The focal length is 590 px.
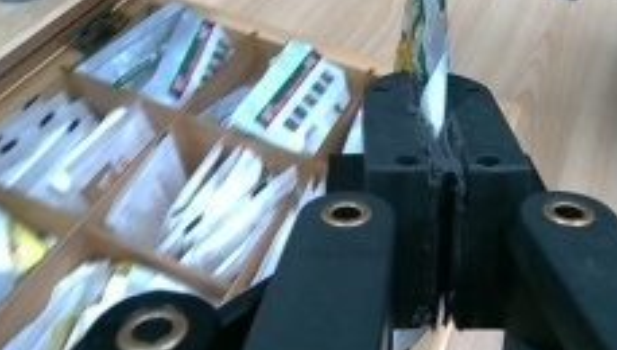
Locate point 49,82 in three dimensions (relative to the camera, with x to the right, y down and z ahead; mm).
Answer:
(-124, -46, 297)

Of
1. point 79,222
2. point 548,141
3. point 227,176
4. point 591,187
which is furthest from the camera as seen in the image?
point 548,141

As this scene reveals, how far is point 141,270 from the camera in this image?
0.232 meters

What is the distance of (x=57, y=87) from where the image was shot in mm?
302

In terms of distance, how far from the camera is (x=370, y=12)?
462mm

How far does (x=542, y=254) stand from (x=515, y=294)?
0.013 m

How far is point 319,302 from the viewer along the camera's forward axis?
0.209 ft

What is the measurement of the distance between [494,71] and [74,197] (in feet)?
0.954

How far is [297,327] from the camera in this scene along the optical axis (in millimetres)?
60

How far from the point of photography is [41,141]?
0.289 meters

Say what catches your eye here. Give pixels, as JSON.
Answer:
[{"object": "tea sachet", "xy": [427, 17]}]

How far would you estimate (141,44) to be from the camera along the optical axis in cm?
31.8

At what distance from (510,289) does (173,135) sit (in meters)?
0.221

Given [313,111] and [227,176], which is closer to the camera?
[227,176]

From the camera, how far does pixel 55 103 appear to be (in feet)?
0.986

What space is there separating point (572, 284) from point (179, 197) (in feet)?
0.697

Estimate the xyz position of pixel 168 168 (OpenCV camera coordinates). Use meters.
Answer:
(-0.063, -0.003, 0.276)

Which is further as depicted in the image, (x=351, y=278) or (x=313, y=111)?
(x=313, y=111)
